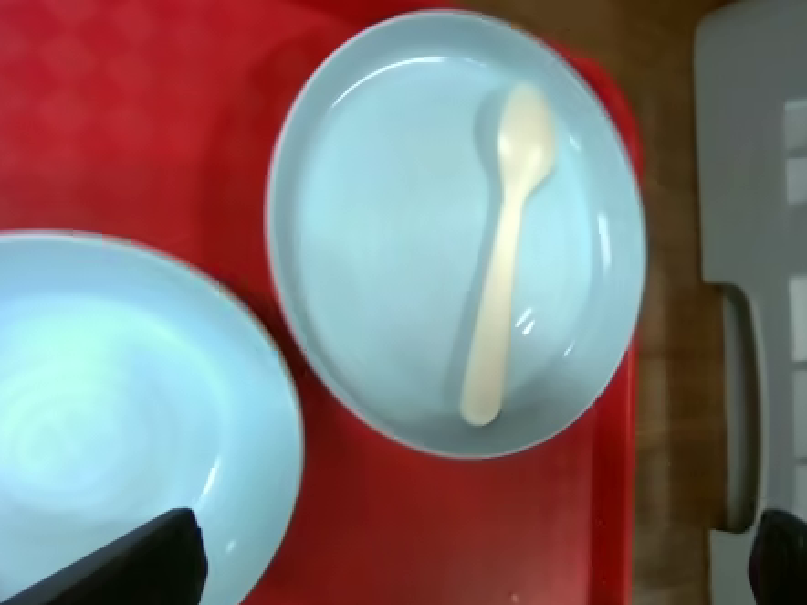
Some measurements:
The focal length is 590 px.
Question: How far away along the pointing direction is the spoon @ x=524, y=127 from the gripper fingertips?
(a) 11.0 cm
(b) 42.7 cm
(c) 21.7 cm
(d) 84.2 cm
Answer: c

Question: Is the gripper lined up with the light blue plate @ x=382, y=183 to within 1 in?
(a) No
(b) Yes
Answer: a

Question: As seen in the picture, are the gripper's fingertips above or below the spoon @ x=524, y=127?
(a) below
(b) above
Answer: a

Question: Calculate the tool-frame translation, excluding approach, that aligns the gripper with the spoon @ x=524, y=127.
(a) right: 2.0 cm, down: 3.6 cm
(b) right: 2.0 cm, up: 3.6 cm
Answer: b

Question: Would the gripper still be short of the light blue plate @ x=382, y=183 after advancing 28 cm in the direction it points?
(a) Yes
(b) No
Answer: b

